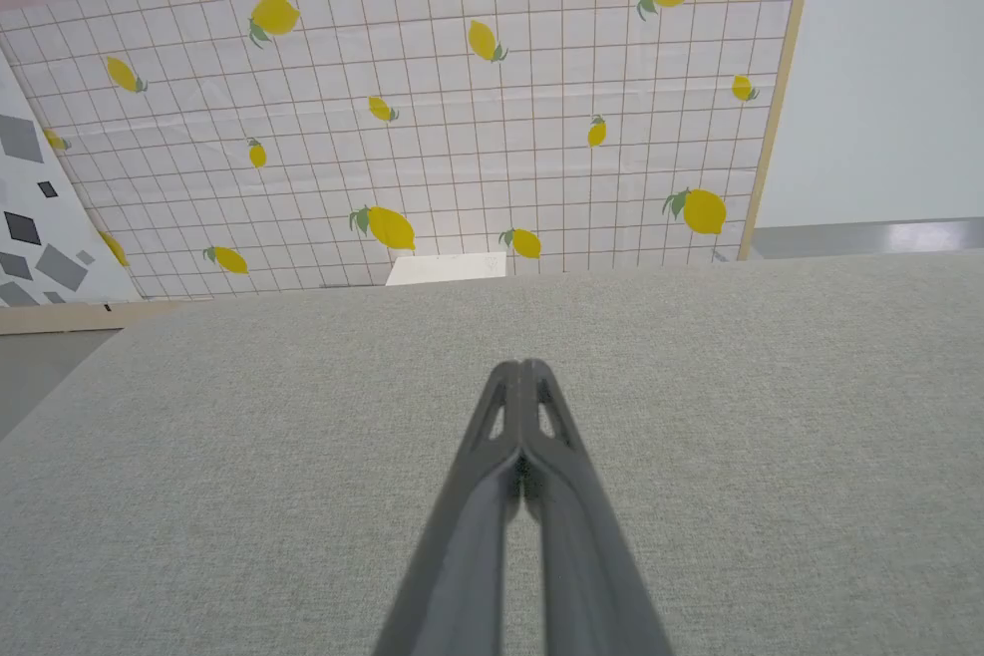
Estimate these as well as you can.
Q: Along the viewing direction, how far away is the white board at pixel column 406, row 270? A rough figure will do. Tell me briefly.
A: 95 centimeters, roughly.
